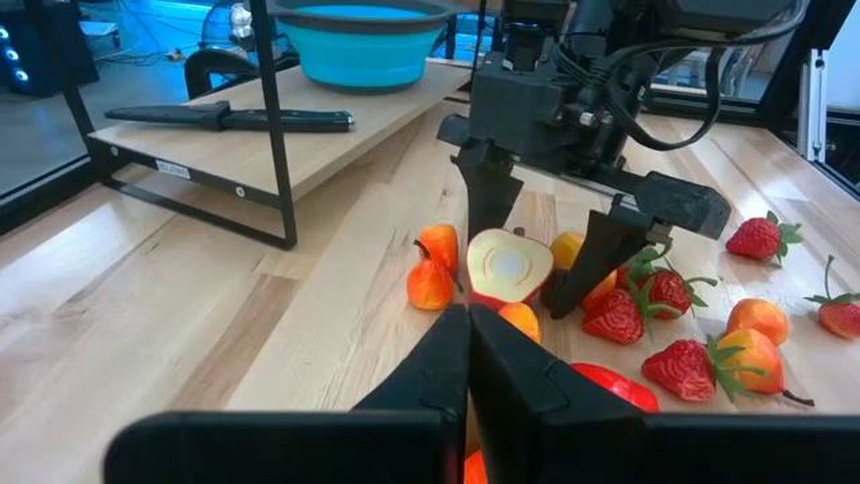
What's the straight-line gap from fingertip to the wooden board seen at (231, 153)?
Around 30.7 cm to the wooden board seen at (231, 153).
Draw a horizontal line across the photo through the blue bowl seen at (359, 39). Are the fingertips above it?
No.
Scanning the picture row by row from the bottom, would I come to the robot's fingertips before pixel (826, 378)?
No.
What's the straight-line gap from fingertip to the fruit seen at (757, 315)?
Around 24.3 cm to the fruit seen at (757, 315).
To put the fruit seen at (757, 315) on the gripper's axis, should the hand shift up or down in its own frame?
To aim directly at the fruit seen at (757, 315), the end effector must shift, in its own frame, down.
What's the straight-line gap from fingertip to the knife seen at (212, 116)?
Around 35.9 cm to the knife seen at (212, 116).
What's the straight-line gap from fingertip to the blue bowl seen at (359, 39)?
Around 39.3 cm to the blue bowl seen at (359, 39).
